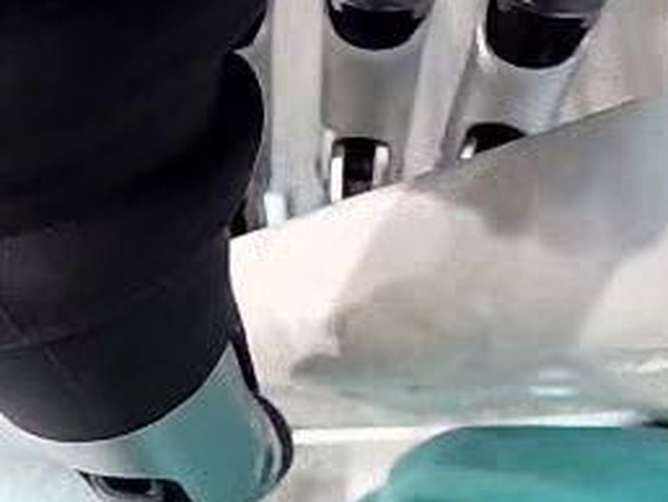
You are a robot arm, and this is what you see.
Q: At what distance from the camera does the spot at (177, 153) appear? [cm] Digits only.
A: 6.5
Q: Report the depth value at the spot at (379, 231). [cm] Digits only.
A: 12.1
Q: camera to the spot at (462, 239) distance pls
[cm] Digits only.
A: 11.0
